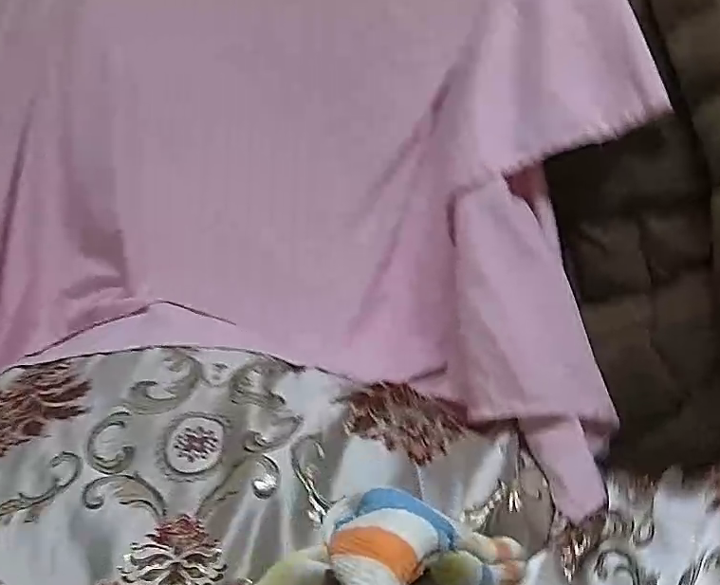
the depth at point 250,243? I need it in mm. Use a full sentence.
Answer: In this image, the depth of point 250,243 is roughly 948 millimeters.
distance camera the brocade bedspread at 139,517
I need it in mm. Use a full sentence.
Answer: Relative to the camera, the brocade bedspread at 139,517 sits at a depth of 495 millimeters.
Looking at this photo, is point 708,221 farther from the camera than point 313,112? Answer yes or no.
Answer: no
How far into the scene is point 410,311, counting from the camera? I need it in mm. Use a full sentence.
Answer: From the viewpoint of this photo, point 410,311 is 921 millimeters away.
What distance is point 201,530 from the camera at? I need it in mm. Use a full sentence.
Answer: From the viewpoint of this photo, point 201,530 is 486 millimeters away.
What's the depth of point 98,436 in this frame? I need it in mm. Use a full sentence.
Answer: From the lens, point 98,436 is about 566 millimeters away.
